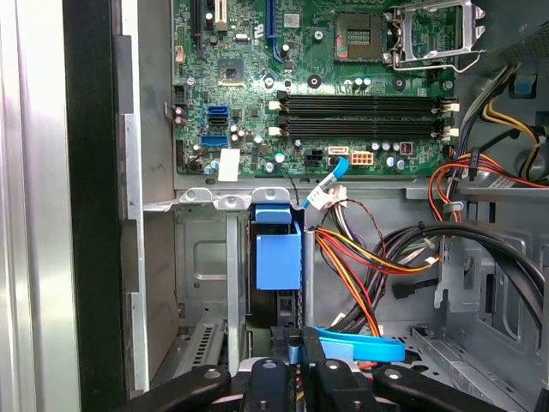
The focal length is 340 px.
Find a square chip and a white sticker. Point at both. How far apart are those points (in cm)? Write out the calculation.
Square chip: pixel (358, 34), depth ≈ 29.0 cm
White sticker: pixel (229, 160), depth ≈ 23.5 cm
Difference across the image ≈ 15.6 cm
Depth difference = 29.0 - 23.5 = 5.5 cm
Distance = √(difference across the image² + depth difference²) = √(15.6² + 5.5²) = 16.5 cm
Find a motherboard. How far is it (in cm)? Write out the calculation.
Pixel: (286, 81)
Edges: (173, 89), (452, 89)
Span in the image = 452 - 173 = 279 px
Physical span ≈ 24.0 cm
Distance = focal length · physical span / span in the image = 340 · 24.0 / 279 = 29.2 cm
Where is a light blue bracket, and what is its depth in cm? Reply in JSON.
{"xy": [363, 348], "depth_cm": 15.6}
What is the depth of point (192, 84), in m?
0.284
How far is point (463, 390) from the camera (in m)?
0.230
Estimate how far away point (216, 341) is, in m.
0.266
